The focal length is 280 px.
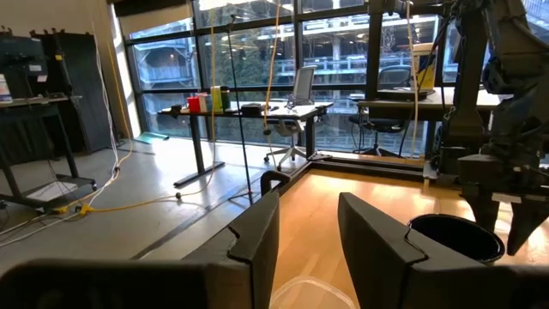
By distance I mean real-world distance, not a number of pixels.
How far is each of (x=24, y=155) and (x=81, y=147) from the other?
0.58 meters

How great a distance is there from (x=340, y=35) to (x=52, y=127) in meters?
3.55

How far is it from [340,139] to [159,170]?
2.21m

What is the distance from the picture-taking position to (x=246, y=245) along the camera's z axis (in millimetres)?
63

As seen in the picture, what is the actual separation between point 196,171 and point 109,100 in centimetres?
194.2

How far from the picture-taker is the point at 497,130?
0.39 m

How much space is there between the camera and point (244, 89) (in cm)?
365.0

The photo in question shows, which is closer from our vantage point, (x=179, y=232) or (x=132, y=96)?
(x=179, y=232)

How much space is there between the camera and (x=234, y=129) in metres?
3.71

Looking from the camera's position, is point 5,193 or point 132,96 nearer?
point 5,193

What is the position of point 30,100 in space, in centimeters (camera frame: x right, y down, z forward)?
(-197.4, -45.1, 219.9)

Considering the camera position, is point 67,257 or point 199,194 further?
point 199,194

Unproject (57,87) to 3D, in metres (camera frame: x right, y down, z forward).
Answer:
(-1.988, -0.626, 2.482)

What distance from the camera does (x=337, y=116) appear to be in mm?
3357

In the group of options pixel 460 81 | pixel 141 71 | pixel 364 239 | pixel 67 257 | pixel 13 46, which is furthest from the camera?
pixel 141 71

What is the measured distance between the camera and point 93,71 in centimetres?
364.2

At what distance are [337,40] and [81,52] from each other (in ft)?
10.48

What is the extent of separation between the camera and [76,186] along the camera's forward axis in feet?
8.49

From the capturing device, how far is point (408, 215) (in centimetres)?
56.2

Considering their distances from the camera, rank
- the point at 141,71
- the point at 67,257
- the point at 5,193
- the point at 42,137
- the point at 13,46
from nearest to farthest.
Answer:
the point at 67,257 < the point at 13,46 < the point at 5,193 < the point at 42,137 < the point at 141,71

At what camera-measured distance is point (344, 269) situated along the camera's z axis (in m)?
0.42

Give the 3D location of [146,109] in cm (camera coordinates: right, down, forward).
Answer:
(-208.0, -76.1, 440.2)

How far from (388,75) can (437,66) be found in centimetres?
162.8
